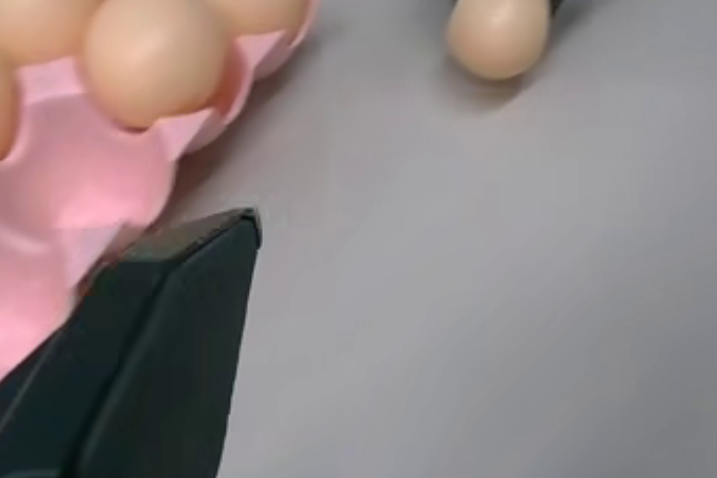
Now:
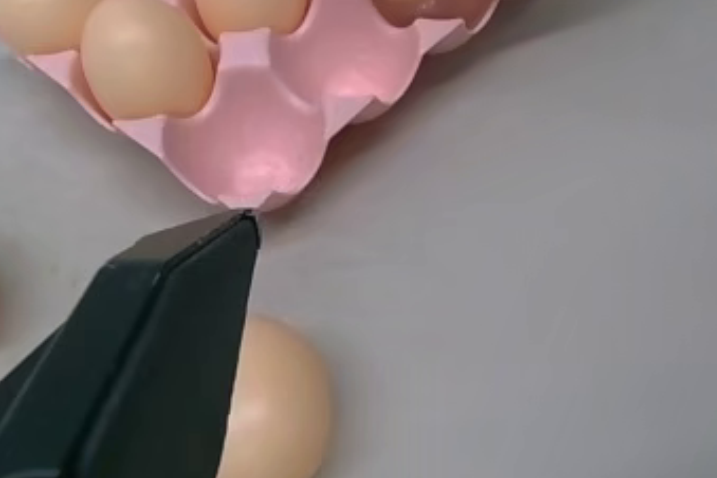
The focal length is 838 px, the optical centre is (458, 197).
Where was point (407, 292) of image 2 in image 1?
out of view
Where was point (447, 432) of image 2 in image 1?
out of view
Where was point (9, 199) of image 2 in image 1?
out of view
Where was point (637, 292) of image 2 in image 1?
out of view
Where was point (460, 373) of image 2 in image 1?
out of view
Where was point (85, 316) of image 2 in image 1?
on the gripper
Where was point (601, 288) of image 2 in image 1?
out of view
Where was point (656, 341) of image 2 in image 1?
out of view
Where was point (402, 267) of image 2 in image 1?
out of view
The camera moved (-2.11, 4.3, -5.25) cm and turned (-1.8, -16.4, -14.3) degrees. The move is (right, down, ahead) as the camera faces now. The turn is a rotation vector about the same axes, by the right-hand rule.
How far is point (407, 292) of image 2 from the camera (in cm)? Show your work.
Same point in image 1: out of view, so can't triangulate
Depth ≈ 24.6 cm
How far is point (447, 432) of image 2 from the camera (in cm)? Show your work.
Same point in image 1: out of view, so can't triangulate
Depth ≈ 22.0 cm
